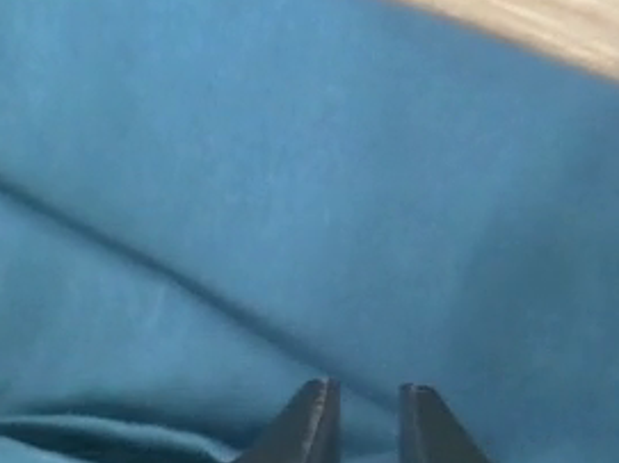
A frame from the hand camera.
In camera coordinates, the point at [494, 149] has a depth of 20.1 centimetres.
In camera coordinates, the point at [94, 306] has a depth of 25.7 centimetres.
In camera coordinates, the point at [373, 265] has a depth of 21.6 centimetres.
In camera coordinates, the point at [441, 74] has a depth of 20.8 centimetres.
